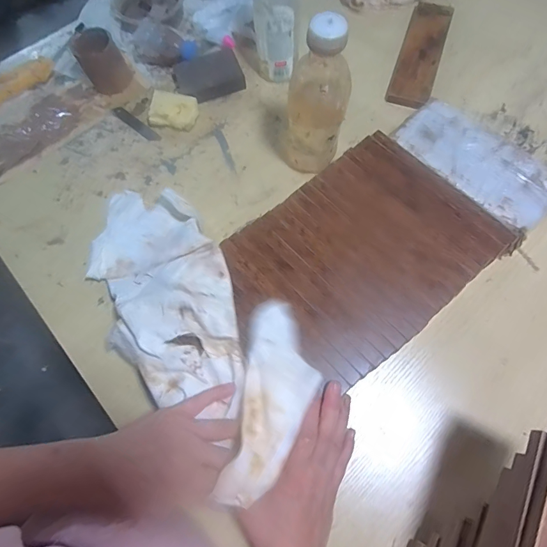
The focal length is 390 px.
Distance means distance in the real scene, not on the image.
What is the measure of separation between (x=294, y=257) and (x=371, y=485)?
0.26m

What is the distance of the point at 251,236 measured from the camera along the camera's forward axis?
0.46 m

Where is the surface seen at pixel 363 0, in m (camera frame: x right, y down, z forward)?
(0.153, -0.462, 0.648)

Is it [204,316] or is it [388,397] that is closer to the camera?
[204,316]

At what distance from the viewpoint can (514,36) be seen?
0.64 metres

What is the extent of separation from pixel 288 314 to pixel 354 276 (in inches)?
3.42

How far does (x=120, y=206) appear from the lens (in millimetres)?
546

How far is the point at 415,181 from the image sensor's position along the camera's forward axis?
0.47 meters

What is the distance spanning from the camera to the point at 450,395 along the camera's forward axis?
1.465 ft

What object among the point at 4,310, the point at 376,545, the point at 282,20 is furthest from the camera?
the point at 4,310

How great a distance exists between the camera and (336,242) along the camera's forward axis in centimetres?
45.1

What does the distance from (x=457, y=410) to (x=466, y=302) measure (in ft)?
0.43

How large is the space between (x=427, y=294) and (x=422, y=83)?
1.183ft

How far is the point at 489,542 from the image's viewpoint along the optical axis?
30.1 centimetres

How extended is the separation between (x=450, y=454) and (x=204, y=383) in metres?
0.28

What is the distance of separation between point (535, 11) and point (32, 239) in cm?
89.7

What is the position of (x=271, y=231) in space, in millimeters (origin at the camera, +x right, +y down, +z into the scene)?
(-3, -51, 462)

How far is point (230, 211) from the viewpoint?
541 mm

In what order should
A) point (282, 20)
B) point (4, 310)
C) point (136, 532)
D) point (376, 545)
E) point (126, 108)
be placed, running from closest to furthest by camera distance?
point (136, 532) < point (376, 545) < point (282, 20) < point (126, 108) < point (4, 310)

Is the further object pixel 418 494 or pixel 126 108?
pixel 126 108

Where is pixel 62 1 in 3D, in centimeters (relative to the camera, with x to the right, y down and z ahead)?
(-71.8, -92.8, 131.8)

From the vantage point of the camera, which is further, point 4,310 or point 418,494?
point 4,310

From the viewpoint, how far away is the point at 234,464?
1.105ft
